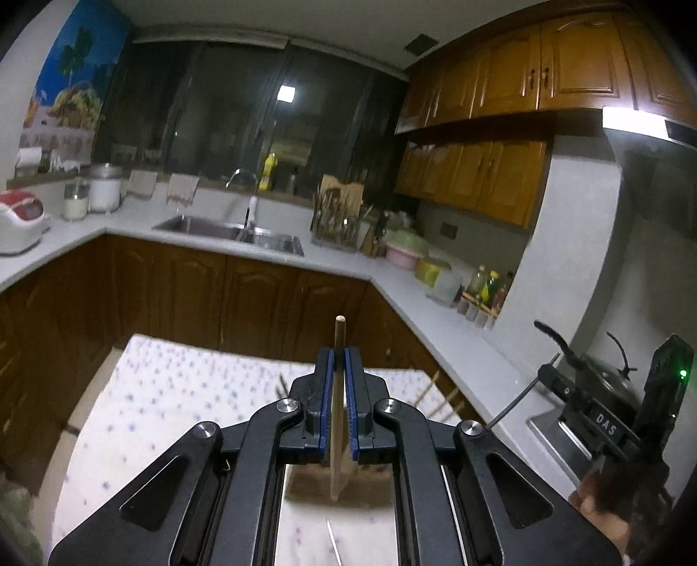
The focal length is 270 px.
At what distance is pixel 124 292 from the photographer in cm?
109.7

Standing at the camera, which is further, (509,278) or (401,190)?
(401,190)

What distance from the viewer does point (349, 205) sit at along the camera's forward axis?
5.162 feet

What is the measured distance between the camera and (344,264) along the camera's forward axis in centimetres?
141.2

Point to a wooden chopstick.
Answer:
(336, 417)

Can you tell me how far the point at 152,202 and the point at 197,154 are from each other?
1.512 feet

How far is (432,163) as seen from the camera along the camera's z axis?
4.582 ft

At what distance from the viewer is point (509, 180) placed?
846 mm

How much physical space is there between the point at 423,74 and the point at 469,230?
112.3cm

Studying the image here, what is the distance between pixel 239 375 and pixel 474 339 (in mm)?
817

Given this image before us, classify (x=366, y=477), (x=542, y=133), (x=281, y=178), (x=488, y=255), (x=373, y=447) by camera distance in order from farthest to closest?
(x=281, y=178) > (x=488, y=255) > (x=542, y=133) > (x=366, y=477) > (x=373, y=447)

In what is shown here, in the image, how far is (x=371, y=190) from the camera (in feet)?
6.156

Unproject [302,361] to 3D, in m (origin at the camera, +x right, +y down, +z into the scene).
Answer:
(-0.188, 0.423, 1.480)

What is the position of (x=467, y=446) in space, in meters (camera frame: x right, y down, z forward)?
(0.036, 0.043, 0.057)

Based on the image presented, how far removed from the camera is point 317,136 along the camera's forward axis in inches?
66.33

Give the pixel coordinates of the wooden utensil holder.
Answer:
(325, 482)

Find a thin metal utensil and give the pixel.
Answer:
[332,540]

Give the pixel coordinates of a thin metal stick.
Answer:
(516,401)

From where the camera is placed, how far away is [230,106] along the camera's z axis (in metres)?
1.472

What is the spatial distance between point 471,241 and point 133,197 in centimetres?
217.5

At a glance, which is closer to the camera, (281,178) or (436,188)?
(436,188)
